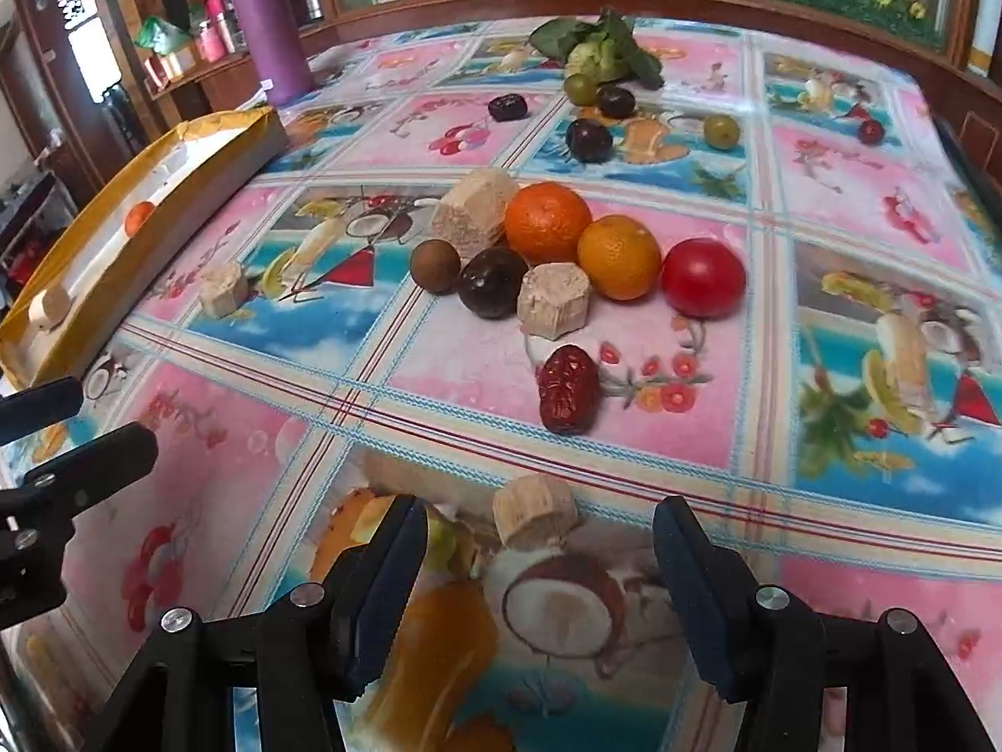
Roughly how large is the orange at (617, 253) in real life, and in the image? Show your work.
True size ≈ 3.2 cm
Edges: (596, 221), (645, 294)
Size in the image = √((645 - 596)² + (294 - 221)²) = 88 px
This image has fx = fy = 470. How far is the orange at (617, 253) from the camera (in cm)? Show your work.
Distance = focal length × true size / size in the image = 470 × 3.2 / 88 = 17.1 cm
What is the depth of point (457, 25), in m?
0.451
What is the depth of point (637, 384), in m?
0.158
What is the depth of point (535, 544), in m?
0.129
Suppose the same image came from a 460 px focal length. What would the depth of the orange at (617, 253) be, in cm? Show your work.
Distance = focal length × true size / size in the image = 460 × 3.2 / 88 = 16.7 cm
